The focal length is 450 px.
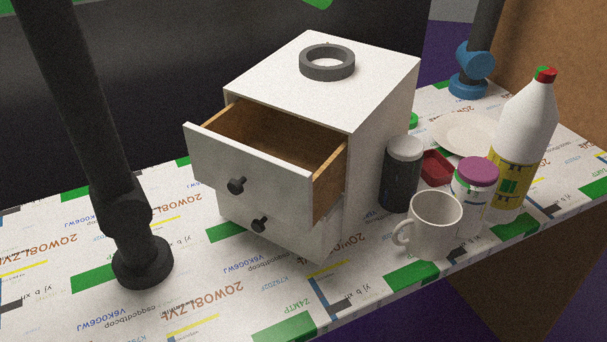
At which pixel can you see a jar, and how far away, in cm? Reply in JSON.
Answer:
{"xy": [400, 172], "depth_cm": 82.4}

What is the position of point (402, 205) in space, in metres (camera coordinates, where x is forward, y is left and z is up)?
(0.879, -0.195, -0.067)

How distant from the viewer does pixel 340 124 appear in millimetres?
689

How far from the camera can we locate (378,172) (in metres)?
0.87

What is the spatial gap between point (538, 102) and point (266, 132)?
481 millimetres

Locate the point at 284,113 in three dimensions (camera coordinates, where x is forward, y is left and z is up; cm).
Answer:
(93.4, 3.9, 11.9)

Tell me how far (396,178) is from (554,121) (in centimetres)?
27.5

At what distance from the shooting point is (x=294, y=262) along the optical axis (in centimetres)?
81.4

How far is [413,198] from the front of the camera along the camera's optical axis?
2.627ft

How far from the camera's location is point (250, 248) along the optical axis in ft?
2.75

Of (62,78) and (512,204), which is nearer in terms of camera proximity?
(62,78)

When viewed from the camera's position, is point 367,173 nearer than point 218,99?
Yes

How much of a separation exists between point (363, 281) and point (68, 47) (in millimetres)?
569

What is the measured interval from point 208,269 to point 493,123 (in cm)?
76.6

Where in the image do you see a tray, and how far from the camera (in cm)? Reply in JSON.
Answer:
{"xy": [436, 169], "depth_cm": 99.8}

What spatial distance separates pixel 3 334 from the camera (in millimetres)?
713

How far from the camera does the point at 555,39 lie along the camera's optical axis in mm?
1075

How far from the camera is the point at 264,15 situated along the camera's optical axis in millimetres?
1206

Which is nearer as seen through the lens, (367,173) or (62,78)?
(62,78)
